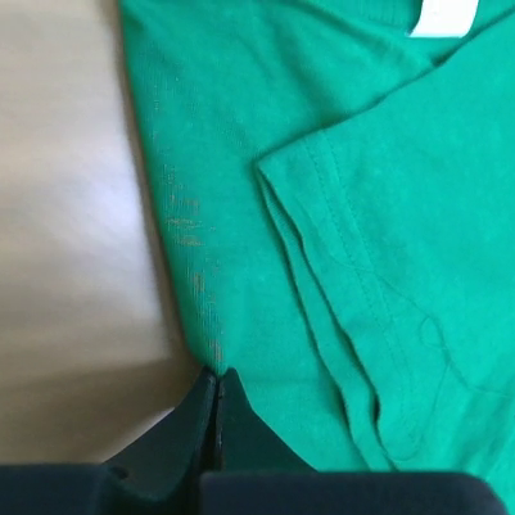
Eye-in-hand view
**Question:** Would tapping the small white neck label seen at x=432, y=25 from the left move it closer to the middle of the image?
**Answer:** no

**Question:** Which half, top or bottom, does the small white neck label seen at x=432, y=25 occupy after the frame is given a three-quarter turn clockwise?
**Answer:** top

